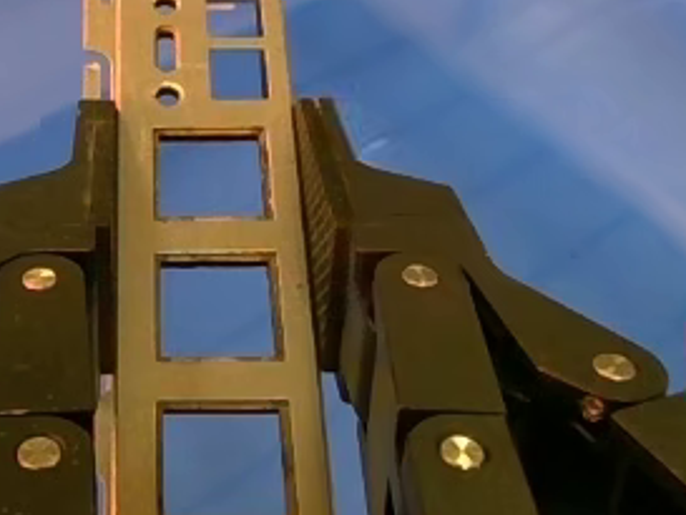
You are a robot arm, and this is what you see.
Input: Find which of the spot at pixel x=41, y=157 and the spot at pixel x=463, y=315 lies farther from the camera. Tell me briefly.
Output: The spot at pixel x=41, y=157 sits farther back.
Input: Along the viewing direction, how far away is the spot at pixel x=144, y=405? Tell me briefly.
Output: It's 139 millimeters away.
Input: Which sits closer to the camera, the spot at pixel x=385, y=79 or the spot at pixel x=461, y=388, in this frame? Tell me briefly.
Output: It looks like the spot at pixel x=461, y=388 is nearer.
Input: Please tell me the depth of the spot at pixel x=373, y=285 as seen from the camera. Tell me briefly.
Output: It's roughly 127 millimeters from the lens.
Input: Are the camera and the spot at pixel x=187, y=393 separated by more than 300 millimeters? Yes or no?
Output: No
